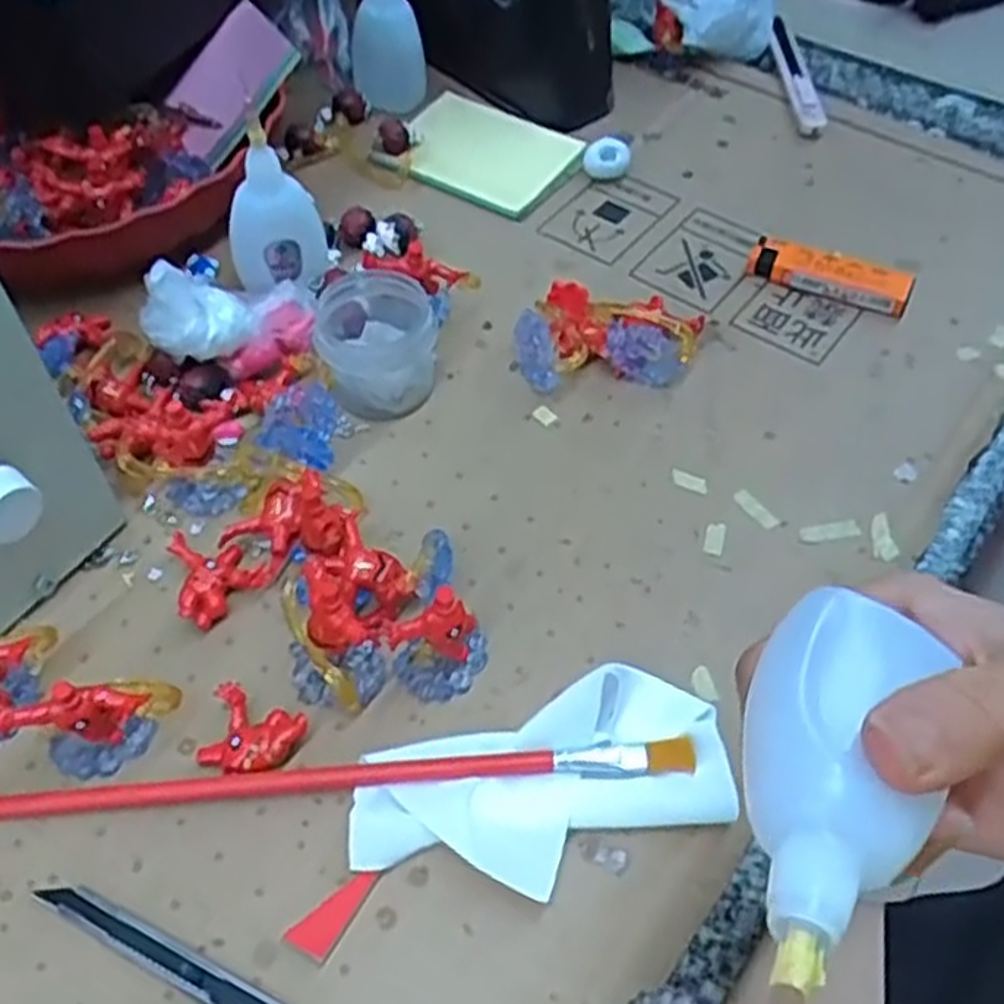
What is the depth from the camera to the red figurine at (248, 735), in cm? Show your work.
Edge pixels: (215, 696), (309, 725)
Actual size across the view ≈ 3.6 cm
Apparent size = √((309 - 215)² + (725 - 696)²) = 98 px
Focal length ≈ 1000 px
Depth = focal length × actual size / apparent size = 1000 × 3.6 / 98 = 36.7 cm
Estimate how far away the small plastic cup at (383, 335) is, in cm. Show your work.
Edge pixels: (375, 269), (375, 419)
Actual size across the view ≈ 6.9 cm
Apparent size = 419 - 269 = 150 px
Depth = focal length × actual size / apparent size = 1000 × 6.9 / 150 = 46.0 cm
